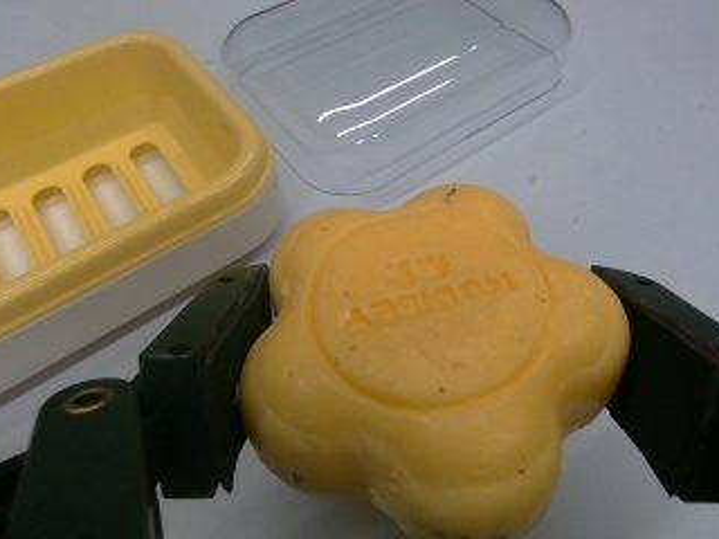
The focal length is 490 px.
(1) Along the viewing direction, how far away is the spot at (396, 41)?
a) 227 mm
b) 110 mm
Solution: a
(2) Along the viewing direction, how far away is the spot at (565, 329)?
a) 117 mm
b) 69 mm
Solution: b
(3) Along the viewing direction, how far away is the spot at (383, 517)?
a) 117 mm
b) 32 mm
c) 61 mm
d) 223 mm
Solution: a
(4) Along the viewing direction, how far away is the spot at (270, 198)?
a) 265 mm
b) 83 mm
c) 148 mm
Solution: c
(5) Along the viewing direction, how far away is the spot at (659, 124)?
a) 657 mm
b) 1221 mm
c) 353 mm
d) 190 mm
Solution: d
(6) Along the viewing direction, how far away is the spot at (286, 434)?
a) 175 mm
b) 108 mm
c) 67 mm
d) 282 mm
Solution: c
